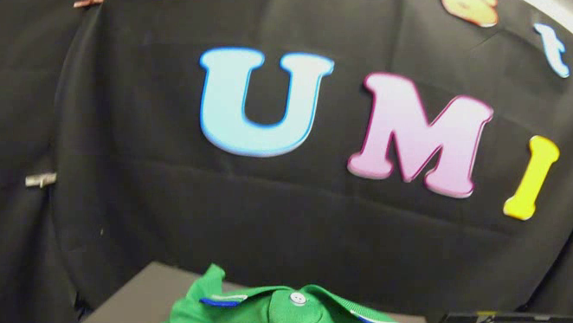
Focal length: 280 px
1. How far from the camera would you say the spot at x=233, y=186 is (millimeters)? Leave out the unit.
732
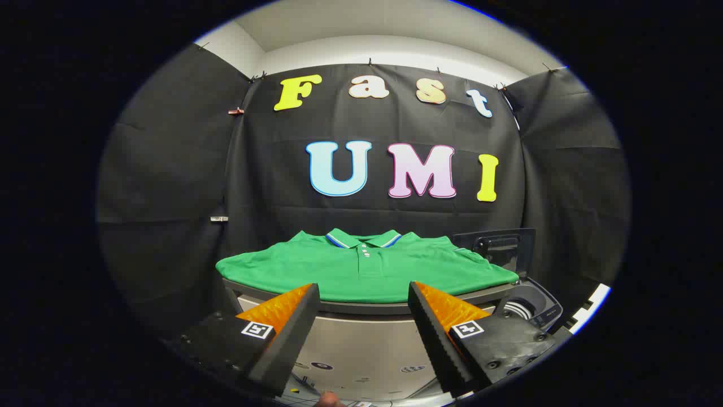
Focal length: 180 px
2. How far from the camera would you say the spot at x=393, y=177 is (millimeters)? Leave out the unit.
905
